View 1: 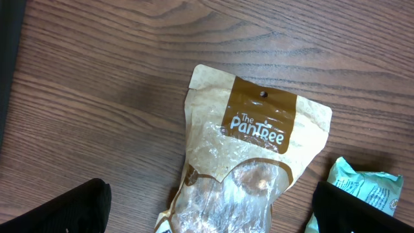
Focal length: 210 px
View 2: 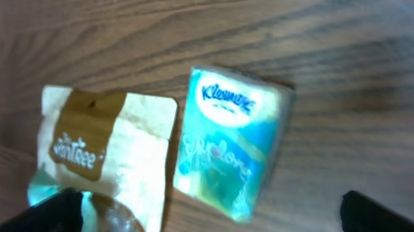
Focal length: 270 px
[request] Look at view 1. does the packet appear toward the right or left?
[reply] Right.
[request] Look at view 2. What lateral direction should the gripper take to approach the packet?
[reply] Left.
